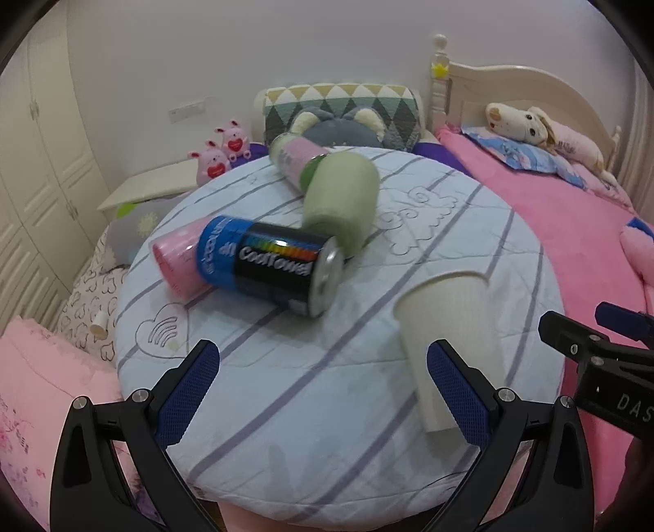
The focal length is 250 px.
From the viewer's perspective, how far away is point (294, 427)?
13.8cm

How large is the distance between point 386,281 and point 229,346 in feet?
0.47

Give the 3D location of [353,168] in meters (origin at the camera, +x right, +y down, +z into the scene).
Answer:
(0.032, -0.101, 0.238)

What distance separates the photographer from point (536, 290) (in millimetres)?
191

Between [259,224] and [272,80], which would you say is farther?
[272,80]

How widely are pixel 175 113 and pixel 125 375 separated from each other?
56.92 inches

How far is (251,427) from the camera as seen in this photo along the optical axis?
0.453 feet

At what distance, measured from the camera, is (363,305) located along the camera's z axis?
205mm

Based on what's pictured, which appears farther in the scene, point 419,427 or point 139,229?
point 139,229

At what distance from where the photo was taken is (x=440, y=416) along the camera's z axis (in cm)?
10.9

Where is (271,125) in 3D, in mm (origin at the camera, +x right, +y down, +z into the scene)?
(-209, -602, 923)

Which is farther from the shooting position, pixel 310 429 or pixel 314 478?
pixel 310 429

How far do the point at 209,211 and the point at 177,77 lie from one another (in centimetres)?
122.6

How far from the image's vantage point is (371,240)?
262 mm

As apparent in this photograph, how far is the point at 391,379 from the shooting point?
159 mm

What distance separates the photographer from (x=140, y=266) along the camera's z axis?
0.851 ft

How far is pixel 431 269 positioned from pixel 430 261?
0.01 meters

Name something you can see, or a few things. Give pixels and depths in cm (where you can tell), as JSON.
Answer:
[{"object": "pink cup", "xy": [176, 262], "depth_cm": 18.2}, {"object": "round striped cushion", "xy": [470, 229], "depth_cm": 26.2}, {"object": "green-capped bottle", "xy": [299, 164], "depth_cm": 29.4}, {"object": "white paper cup", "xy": [450, 336]}, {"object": "green cup", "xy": [343, 201], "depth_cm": 21.3}]
